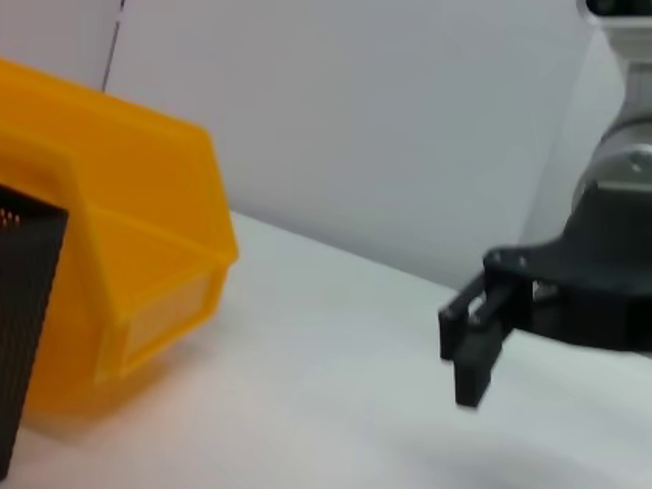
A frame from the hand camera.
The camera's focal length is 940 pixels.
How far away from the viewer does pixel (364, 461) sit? around 18.1 inches
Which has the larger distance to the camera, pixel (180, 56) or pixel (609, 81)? pixel (609, 81)
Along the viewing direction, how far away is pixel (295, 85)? around 32.7 inches
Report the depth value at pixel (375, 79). around 32.2 inches
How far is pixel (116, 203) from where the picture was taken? around 20.4 inches
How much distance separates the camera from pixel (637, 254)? around 14.3 inches
